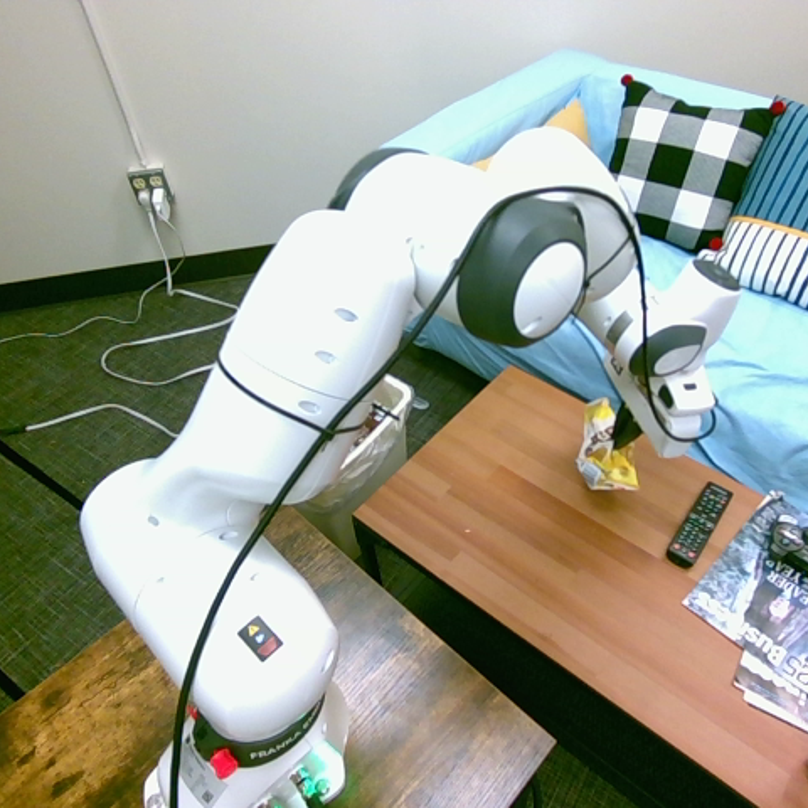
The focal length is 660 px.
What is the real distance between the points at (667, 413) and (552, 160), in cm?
47.4
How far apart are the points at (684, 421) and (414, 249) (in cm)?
54.8
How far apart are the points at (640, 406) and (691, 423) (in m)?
0.088
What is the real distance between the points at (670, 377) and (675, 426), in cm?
6.4
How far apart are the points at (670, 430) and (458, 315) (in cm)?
51.9
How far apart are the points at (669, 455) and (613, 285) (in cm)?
38.7
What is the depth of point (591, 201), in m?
0.510
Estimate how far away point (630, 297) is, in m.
0.786
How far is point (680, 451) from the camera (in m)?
0.905
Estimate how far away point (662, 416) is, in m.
0.905
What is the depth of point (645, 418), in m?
0.938
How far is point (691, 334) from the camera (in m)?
0.772
